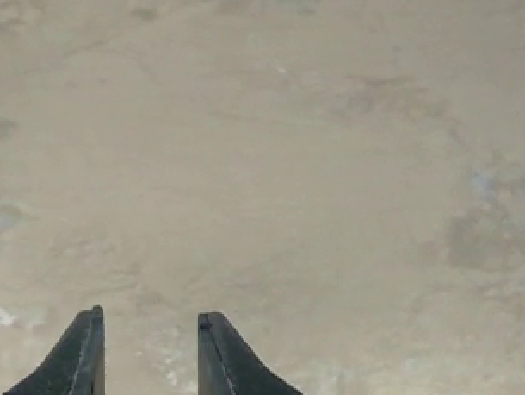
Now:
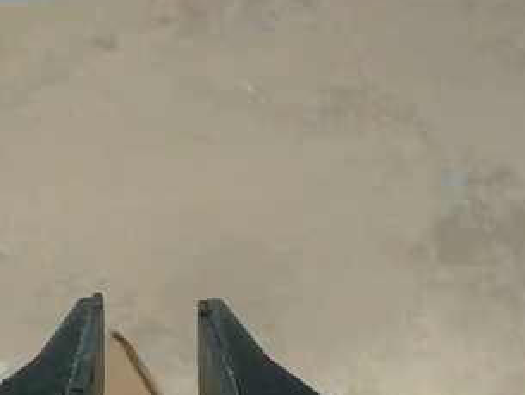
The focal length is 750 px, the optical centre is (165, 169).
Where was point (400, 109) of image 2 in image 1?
[432, 104]
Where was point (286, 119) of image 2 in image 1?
[314, 105]
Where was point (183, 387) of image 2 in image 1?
[179, 360]
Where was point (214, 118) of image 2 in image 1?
[242, 97]
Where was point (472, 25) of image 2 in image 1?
[521, 22]
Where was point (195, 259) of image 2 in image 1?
[204, 236]
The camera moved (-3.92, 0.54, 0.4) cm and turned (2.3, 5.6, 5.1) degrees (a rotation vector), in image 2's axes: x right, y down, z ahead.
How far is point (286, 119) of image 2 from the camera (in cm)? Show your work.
In image 1: (314, 105)
Lens distortion: small
Without the rotation = (314, 105) rotated by (-2.3, -5.6, -5.1) degrees = (234, 126)
Parallax in x = 234 − 286 = -52 px
Pixels from centre = 234 − 165 = 69 px
Depth = (focal length × move right − pixels from centre × move ahead) / parallax = (750 × (-3.92) − 69 × 0.4) / (-52) = (-2940 − 27.6) / (-52) = -2967.6 / (-52) = 57.1 cm
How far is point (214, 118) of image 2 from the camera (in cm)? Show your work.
In image 1: (242, 97)
Lens distortion: small
Without the rotation = (242, 97) rotated by (-2.3, -5.6, -5.1) degrees = (163, 124)
Parallax in x = 163 − 214 = -51 px
Pixels from centre = 163 − 165 = -2 px
Depth = (focal length × move right − pixels from centre × move ahead) / parallax = (750 × (-3.92) − (-2) × 0.4) / (-51) = (-2940 − (-0.8)) / (-51) = -2939.2 / (-51) = 57.6 cm
